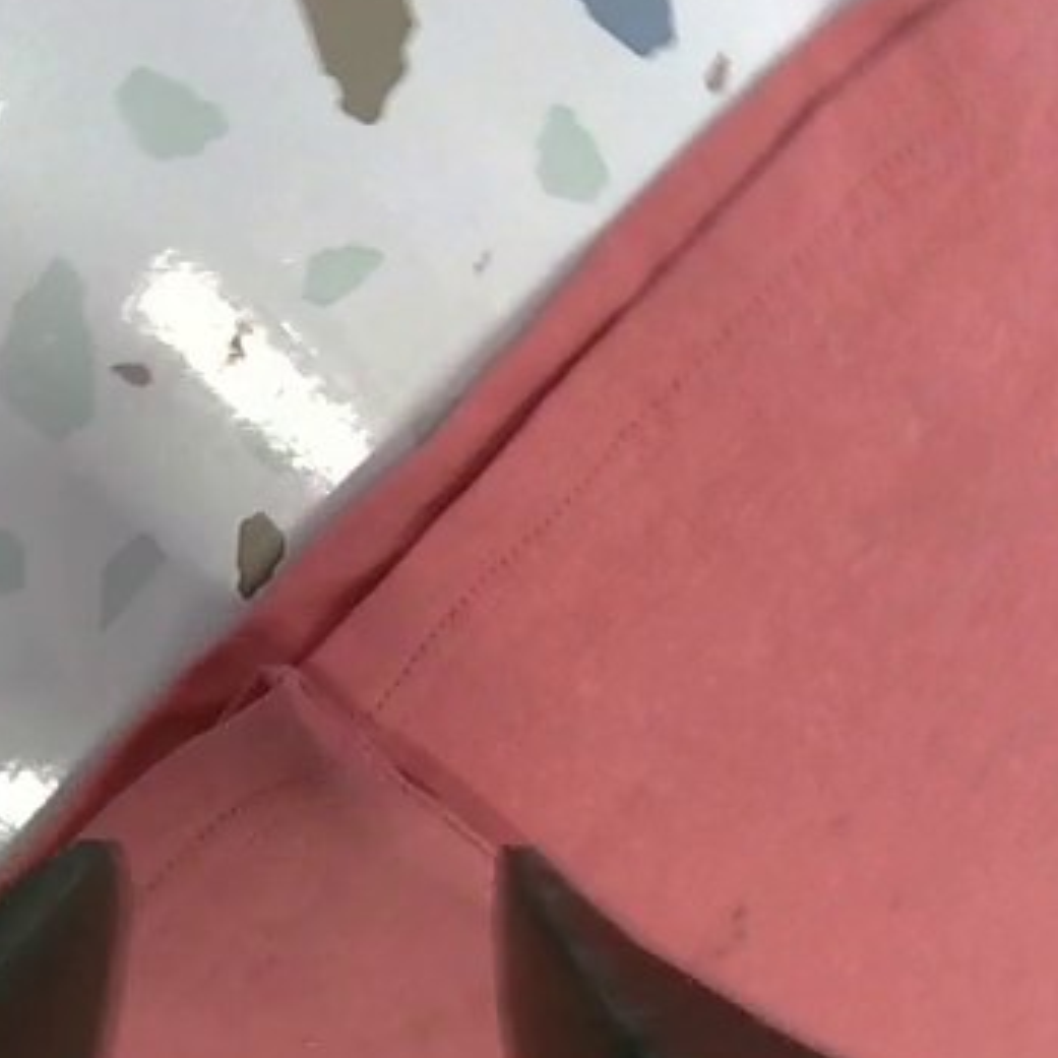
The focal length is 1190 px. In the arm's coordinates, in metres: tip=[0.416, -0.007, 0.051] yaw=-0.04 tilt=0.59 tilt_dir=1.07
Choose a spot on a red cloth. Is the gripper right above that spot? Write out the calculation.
Red cloth: at (849, 586)
Going straight down, the gripper lands at: (245, 759)
Offset right in the image ≈ 0.107 m
Offset up in the image ≈ 0.020 m
Image right, in the arm's axes = (cos(yaw), sin(yaw)) = (cos(-0.04), sin(-0.04)) = (0.999, -0.040)
Image up, in the arm's axes = (-sin(yaw), cos(yaw)) = (0.040, 0.999)
Move = offset right * image right + offset up * image up = 0.107 * (0.999, -0.040) + 0.020 * (0.040, 0.999) = (0.108, 0.016) m
Target = tip + move = (0.416, -0.007) + (0.108, 0.016) = (0.524, 0.009) m
Length of the move = sqrt(0.108^2 + 0.016^2) = 0.109 m
Lined up (within 0.02 m)? 0.109 >= 0.02, so no
